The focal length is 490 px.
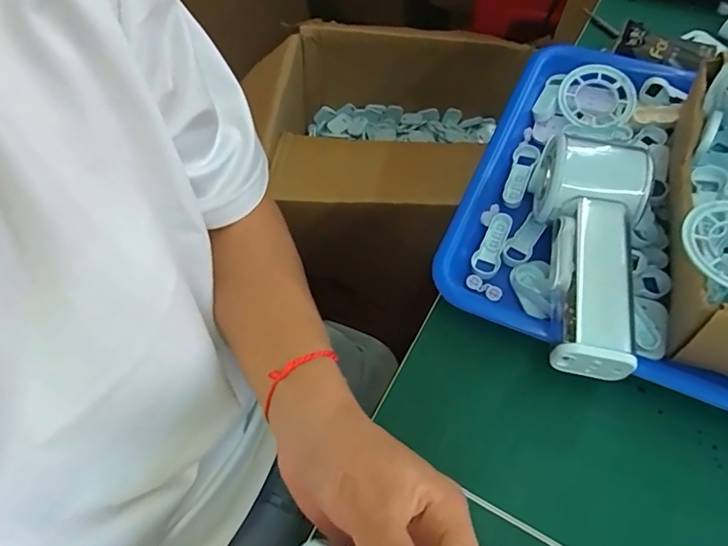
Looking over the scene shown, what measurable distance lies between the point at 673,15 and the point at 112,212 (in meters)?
0.499

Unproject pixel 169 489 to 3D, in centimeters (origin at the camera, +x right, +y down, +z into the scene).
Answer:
(-10.9, 12.2, 28.5)

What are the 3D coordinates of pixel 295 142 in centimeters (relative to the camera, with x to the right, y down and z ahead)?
(-9.9, -18.9, 71.2)

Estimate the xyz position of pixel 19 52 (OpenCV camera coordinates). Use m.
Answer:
(-0.123, -0.079, 0.178)

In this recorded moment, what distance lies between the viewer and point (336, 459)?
8.33 inches

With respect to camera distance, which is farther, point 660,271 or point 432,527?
point 660,271

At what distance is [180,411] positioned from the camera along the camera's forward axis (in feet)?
0.874

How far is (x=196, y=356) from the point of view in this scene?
0.873 ft

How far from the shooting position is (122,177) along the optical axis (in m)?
0.221

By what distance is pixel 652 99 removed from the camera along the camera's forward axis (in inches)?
14.79

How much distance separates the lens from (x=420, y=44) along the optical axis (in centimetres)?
75.9

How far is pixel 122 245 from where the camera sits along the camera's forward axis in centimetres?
22.2

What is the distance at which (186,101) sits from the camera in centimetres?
25.4

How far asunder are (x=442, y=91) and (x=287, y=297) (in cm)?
66.3

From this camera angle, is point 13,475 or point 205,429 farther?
point 205,429

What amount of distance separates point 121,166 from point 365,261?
1.201 ft

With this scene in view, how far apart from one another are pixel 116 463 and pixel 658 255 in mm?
338

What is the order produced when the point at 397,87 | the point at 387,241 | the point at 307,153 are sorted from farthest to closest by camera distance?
the point at 397,87 → the point at 307,153 → the point at 387,241

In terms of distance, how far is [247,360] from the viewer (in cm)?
28.7

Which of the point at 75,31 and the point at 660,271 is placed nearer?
the point at 75,31

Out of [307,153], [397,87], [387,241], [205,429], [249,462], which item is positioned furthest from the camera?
[397,87]

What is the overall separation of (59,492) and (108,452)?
2.3cm

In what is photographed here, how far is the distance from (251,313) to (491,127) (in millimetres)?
714
